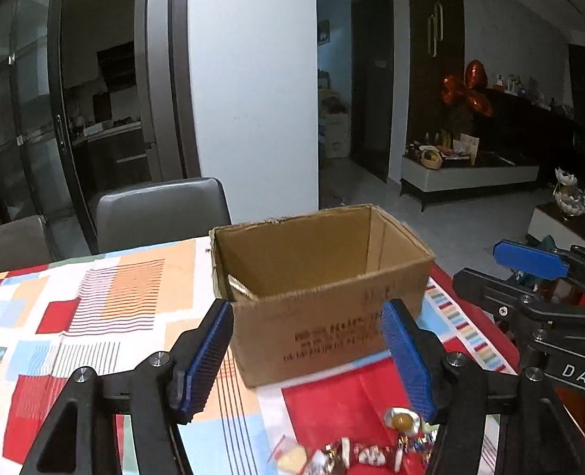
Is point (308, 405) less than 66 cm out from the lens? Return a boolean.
true

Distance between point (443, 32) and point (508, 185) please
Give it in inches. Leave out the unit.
72.1

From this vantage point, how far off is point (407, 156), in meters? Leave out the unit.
2.262

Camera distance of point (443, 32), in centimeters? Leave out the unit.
175.3

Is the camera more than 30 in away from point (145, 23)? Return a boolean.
true

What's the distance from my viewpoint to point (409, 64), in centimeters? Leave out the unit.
194.2

